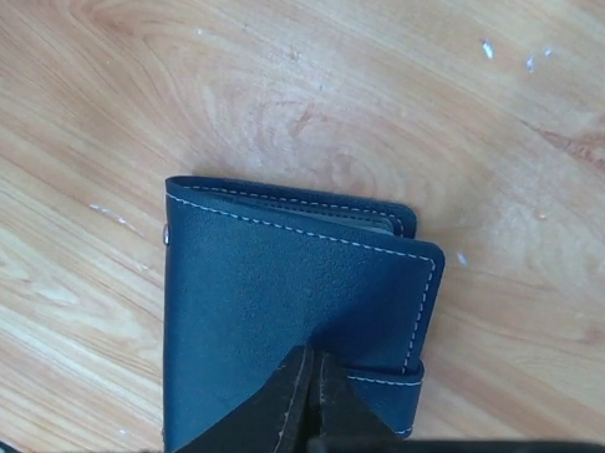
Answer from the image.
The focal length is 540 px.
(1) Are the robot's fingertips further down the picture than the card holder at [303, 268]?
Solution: yes
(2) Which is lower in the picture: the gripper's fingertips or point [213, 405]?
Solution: point [213, 405]
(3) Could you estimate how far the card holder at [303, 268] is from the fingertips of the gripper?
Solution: 0.027 meters
